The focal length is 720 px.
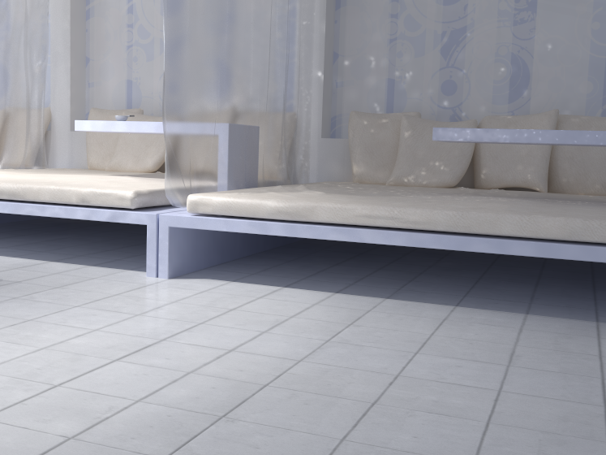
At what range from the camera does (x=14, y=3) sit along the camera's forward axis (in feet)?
17.4

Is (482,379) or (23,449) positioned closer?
(23,449)

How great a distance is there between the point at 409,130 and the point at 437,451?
3435mm

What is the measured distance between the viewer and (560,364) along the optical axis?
219 cm

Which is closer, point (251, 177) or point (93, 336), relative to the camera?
point (93, 336)

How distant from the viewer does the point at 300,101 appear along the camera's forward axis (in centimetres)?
490

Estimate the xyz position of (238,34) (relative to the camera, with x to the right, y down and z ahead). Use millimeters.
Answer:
(-354, -1051, 3916)

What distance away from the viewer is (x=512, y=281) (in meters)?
3.60

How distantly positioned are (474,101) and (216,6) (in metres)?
2.04

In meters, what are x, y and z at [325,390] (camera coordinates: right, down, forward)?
(0.06, 0.42, 1.87)

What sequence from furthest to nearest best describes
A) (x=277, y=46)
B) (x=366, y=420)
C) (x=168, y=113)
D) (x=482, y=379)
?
(x=277, y=46) → (x=168, y=113) → (x=482, y=379) → (x=366, y=420)

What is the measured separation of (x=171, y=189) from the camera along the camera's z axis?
334 centimetres

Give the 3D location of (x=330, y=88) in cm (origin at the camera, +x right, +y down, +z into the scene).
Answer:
(20, -101, 525)

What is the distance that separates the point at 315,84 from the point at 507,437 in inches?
151

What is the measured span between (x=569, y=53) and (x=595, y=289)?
1907mm

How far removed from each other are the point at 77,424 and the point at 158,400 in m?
0.22

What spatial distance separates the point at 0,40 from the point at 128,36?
1027 millimetres

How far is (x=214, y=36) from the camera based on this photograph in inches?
147

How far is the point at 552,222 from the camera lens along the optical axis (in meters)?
2.72

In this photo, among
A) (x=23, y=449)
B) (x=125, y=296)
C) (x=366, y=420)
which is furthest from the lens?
(x=125, y=296)

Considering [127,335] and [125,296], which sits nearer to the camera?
[127,335]

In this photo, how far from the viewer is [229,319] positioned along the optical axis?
259 cm

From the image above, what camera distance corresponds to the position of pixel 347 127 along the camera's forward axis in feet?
17.3
